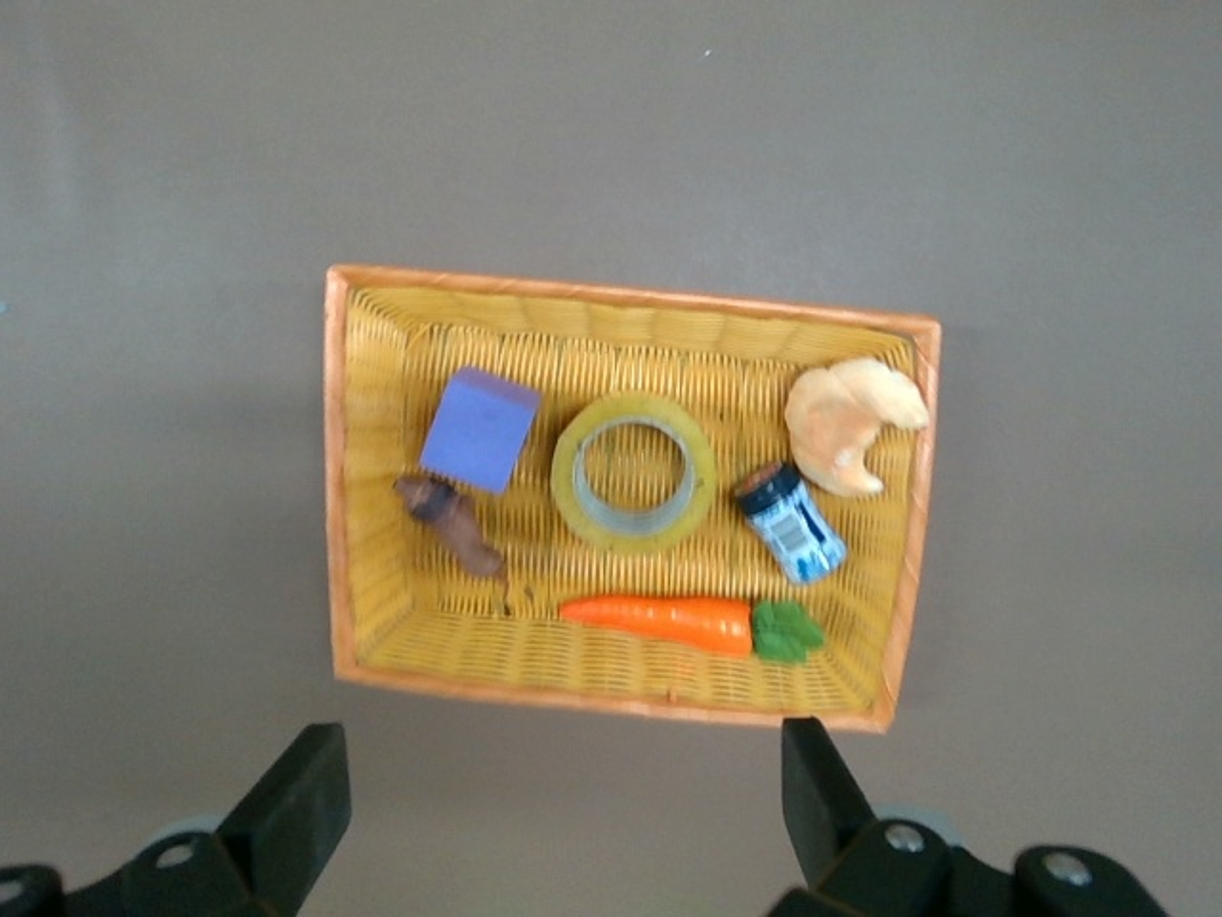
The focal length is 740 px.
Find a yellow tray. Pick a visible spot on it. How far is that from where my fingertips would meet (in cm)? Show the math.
Where the fingertips would meet: at (566, 730), depth ~ 16.4 cm
Yellow tray: at (417, 625), depth ~ 54.6 cm
Ahead = object depth - fingertip depth = 54.6 - 16.4 = 38.2 cm
Right of the fingertips ~ -13.6 cm
Down from the fingertips ~ 6.2 cm
Straight-line distance = sqrt(ahead**2 + right**2 + down**2) = sqrt(38.2**2 + (-13.6)**2 + 6.2**2) = 41.0 cm
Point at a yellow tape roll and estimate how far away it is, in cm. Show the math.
Position in the image: (608, 526)
Edges: (552, 473), (715, 473)
Apparent span = 715 - 552 = 163 px
True span ~ 11.0 cm
Depth = focal length * true span / apparent span = 740 * 11.0 / 163 = 49.9 cm
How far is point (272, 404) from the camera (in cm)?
54.6
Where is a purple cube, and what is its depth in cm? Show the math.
Position in the image: (482, 425)
Edges: (437, 413), (521, 445)
Apparent span = sqrt((521 - 437)**2 + (445 - 413)**2) = 90 px
True span ~ 5.7 cm
Depth = focal length * true span / apparent span = 740 * 5.7 / 90 = 46.9 cm
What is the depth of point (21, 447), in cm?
55.6
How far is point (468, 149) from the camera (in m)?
0.51
